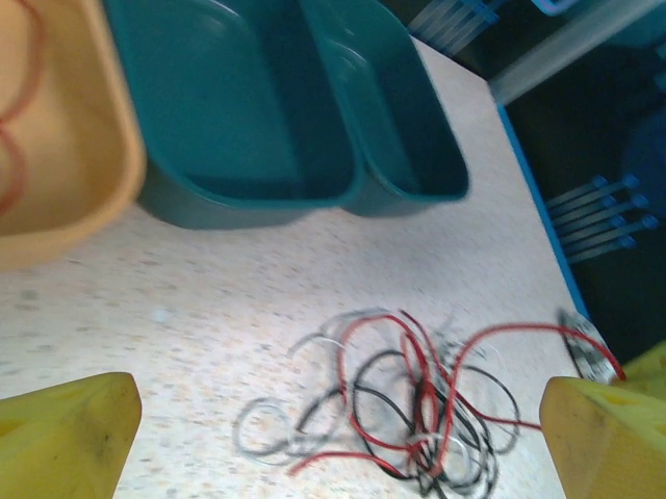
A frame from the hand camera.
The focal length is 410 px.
> Relative to the hand, does the smooth yellow-orange plastic tub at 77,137 fall on the left or right?
left
> How far from the tips of my gripper is the adjoining teal tray at 248,142?
272 millimetres
> Vertically, in the tool's frame, how far is it from the tool tip's line to the smooth yellow-orange plastic tub?
up 25 millimetres
> What's the along-axis gap between the gripper tips and the smooth yellow-orange plastic tub?
166 millimetres
